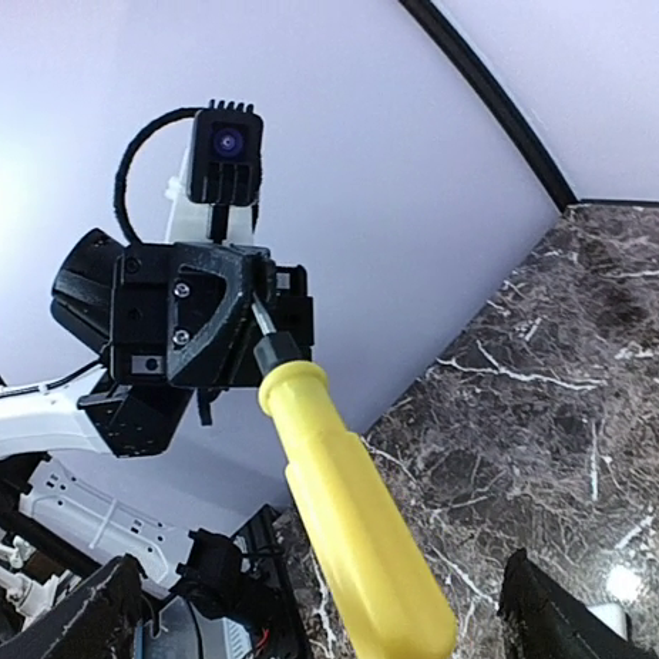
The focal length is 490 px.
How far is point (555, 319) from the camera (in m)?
0.57
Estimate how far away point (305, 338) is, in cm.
25.9
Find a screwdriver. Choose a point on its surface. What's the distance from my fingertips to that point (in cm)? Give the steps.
Where the fingertips would meet: at (321, 590), depth ≈ 9.4 cm
Screwdriver: at (387, 597), depth ≈ 7.7 cm
Forward = object depth - fingertip depth = 7.7 - 9.4 = -1.7 cm
Right of the fingertips ≈ 1.2 cm
Down from the fingertips ≈ -0.7 cm
Total distance = sqrt(forward^2 + right^2 + down^2) = sqrt((-1.7)^2 + 1.2^2 + (-0.7)^2) = 2.2 cm
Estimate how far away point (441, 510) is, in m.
0.49
